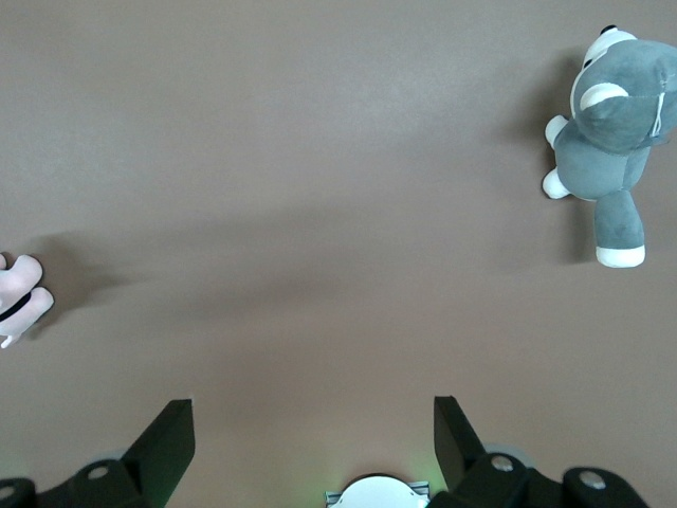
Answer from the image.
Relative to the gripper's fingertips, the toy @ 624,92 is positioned 29.9 centimeters to the right, 19.4 centimeters up and 26.6 centimeters forward.
